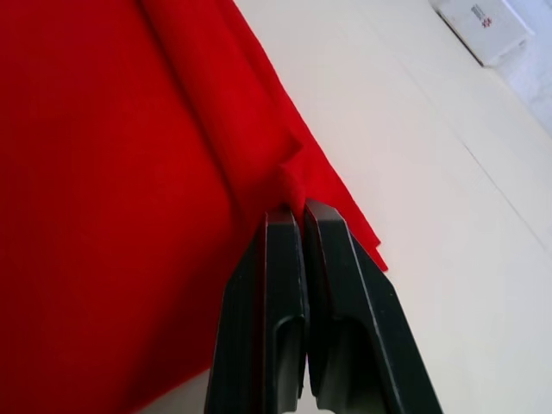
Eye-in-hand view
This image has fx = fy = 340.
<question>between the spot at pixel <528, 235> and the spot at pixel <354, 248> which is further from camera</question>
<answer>spot at pixel <528, 235></answer>
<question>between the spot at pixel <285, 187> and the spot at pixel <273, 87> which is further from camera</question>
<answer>spot at pixel <273, 87></answer>
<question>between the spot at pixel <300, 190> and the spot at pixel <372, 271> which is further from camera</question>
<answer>spot at pixel <300, 190></answer>
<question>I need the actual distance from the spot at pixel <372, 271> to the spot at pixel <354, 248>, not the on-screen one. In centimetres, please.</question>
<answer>0.6</answer>
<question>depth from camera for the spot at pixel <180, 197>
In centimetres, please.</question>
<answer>10.6</answer>
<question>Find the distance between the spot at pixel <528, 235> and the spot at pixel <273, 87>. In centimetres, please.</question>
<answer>23.8</answer>
